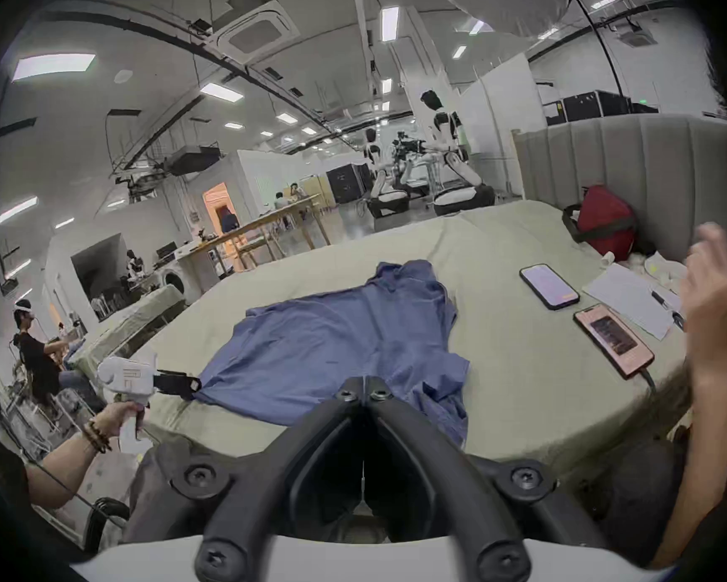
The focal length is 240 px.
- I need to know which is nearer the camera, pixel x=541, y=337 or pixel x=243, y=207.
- Pixel x=541, y=337, I think.
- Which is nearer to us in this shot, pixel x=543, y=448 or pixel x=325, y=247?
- It's pixel x=543, y=448.
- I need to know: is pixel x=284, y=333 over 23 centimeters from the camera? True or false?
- True
